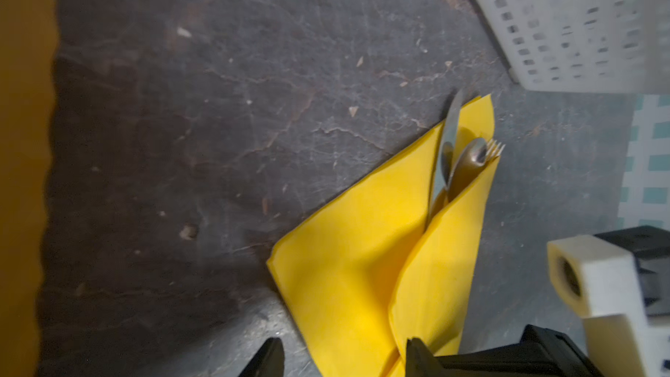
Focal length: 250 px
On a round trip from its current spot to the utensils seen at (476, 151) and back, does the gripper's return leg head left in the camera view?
yes
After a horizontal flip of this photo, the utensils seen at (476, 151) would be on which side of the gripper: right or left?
left
